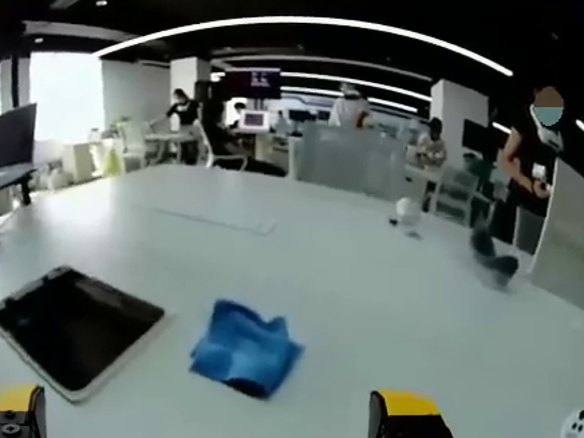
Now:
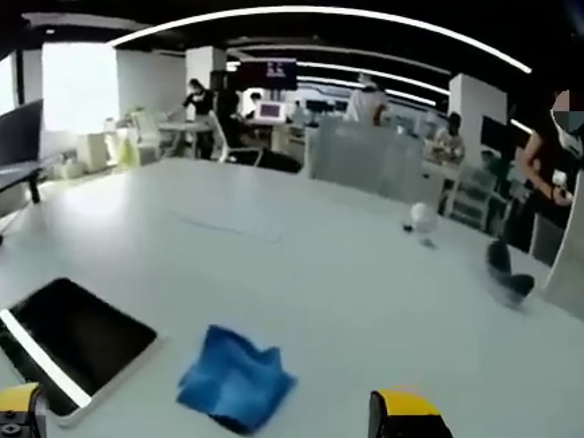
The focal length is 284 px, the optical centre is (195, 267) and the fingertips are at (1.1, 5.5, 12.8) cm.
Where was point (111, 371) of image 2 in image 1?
[120, 348]
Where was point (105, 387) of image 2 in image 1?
[113, 364]
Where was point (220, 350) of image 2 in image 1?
[228, 322]
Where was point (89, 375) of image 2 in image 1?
[96, 353]
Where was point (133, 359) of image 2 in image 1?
[141, 336]
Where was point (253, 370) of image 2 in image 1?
[262, 337]
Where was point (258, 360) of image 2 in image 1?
[266, 329]
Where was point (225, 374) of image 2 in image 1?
[235, 343]
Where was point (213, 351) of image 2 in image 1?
[221, 323]
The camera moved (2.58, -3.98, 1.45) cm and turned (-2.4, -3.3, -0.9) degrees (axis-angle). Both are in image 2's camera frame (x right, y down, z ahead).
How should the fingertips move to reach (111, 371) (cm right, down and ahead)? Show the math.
Match in image 1: (120, 348)
Lens distortion: too large to triangulate
Estimated depth ≈ 28.1 cm
Right of the camera ≈ -9.0 cm
Down from the camera ≈ 11.2 cm
From the fingertips = (right, down, depth) - fingertips = (-9.0, 11.2, 28.1) - (1.1, 5.5, 12.8) = (-10.1, 5.7, 15.3) cm
If I closed now, would that point be between the fingertips? no
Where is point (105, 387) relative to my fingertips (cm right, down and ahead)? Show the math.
Match in image 1: (113, 364)
Lens distortion: too large to triangulate
Estimated depth ≈ 26.3 cm
Right of the camera ≈ -9.3 cm
Down from the camera ≈ 12.4 cm
From the fingertips = (right, down, depth) - fingertips = (-9.3, 12.4, 26.3) - (1.1, 5.5, 12.8) = (-10.4, 6.9, 13.5) cm
If I closed now, would that point be between the fingertips? no
